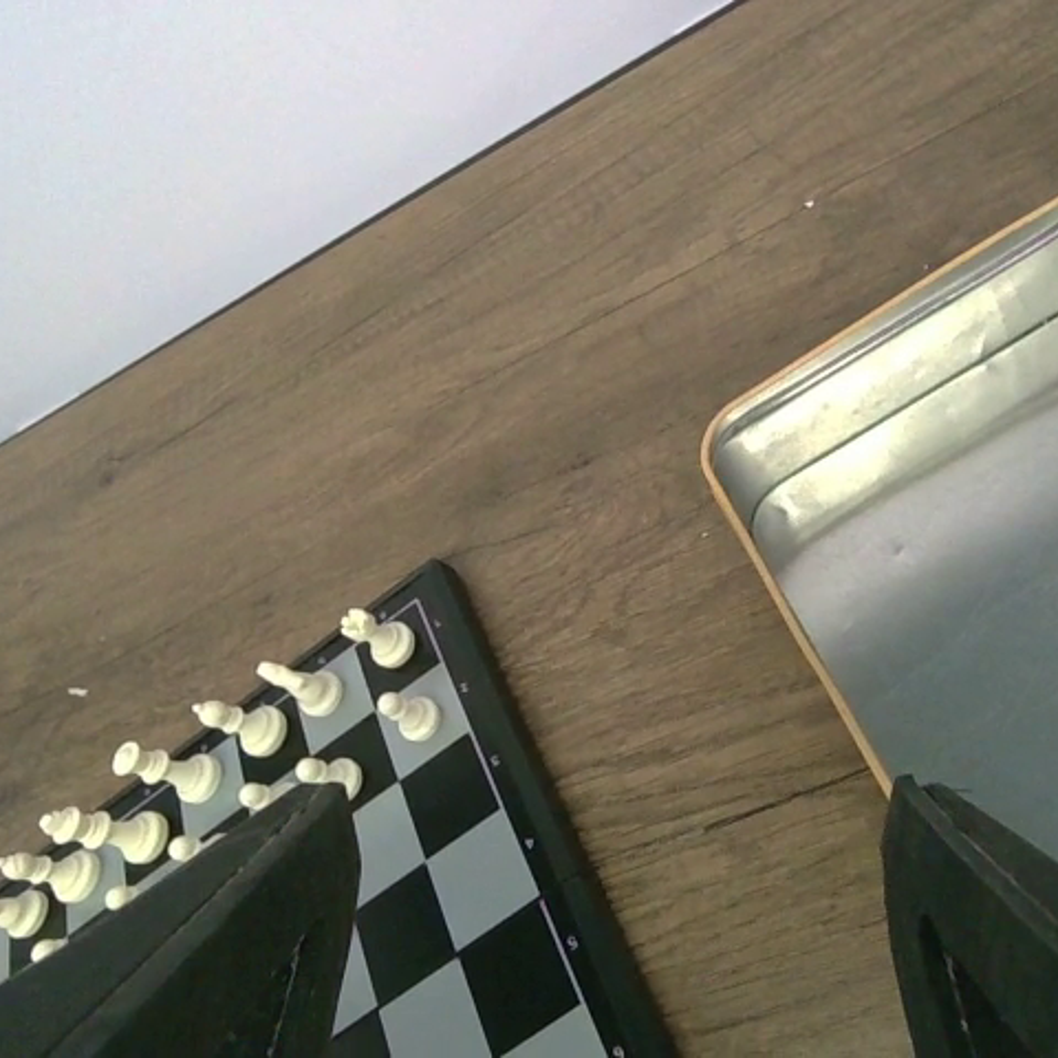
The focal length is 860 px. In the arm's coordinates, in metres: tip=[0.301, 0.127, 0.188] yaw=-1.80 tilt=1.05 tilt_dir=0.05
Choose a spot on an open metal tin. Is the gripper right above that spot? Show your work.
Open metal tin: at (1050, 574)
Spot straight below the gripper: (901, 965)
Offset right in the picture ≈ 0.061 m
Offset up in the picture ≈ 0.105 m
Picture right, in the arm's axes = (cos(yaw), sin(yaw)) = (cos(-1.80), sin(-1.80)) = (-0.227, -0.974)
Picture up, in the arm's axes = (-sin(yaw), cos(yaw)) = (0.974, -0.227)
Move = offset right * picture right + offset up * picture up = 0.061 * (-0.227, -0.974) + 0.105 * (0.974, -0.227) = (0.088, -0.083) m
New position = tip + move = (0.301, 0.127) + (0.088, -0.083) = (0.389, 0.044) m
Length of the move = sqrt(0.088^2 + (-0.083)^2) = 0.121 m
Lined up (within 0.02 m)? 0.121 >= 0.02, so no
